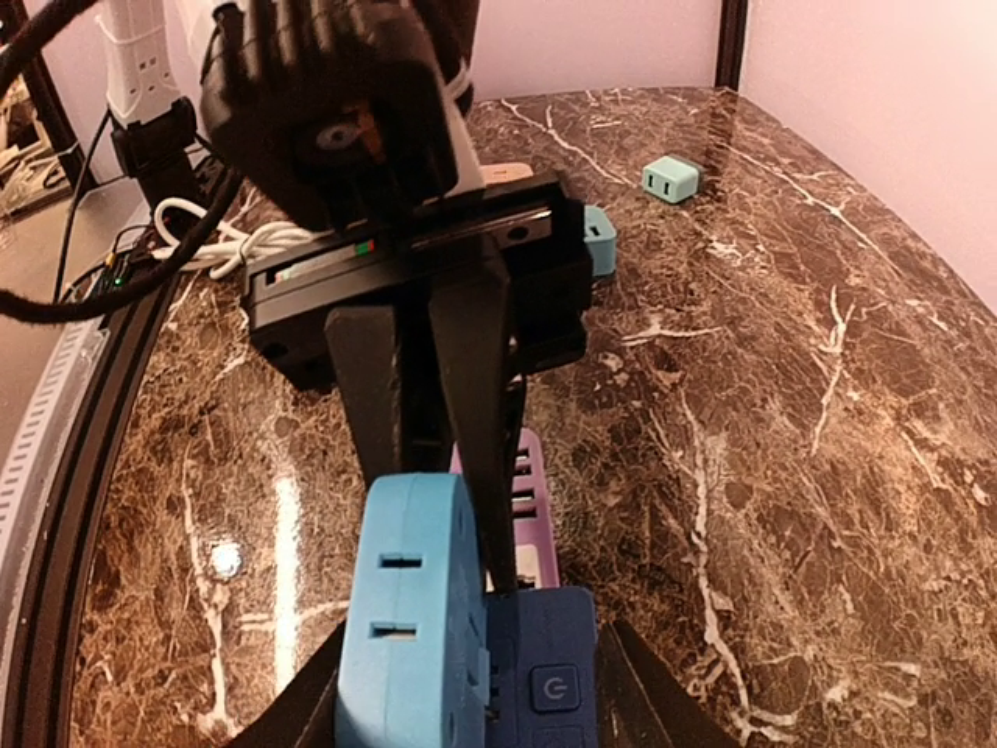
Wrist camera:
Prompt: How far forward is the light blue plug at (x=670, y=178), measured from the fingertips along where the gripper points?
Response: approximately 393mm

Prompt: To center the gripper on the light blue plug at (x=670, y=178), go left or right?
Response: right

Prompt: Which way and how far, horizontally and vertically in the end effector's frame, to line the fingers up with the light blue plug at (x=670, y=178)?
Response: right 159mm and up 59mm

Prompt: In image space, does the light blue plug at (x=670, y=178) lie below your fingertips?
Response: no

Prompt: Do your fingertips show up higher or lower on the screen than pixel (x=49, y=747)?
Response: higher

